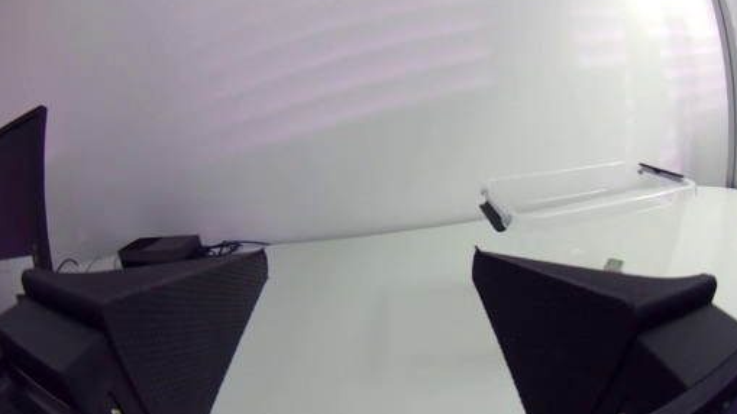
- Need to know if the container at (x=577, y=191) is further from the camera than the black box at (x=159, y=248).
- No
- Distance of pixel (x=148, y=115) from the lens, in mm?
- Somewhere near 770 mm.
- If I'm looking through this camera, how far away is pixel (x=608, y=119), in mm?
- Roughly 735 mm from the viewpoint.
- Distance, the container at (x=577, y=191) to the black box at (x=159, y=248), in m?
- About 0.917 m, straight-line.
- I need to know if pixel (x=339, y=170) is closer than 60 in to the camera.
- Yes
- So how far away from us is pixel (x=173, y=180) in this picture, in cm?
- 82.1 cm.
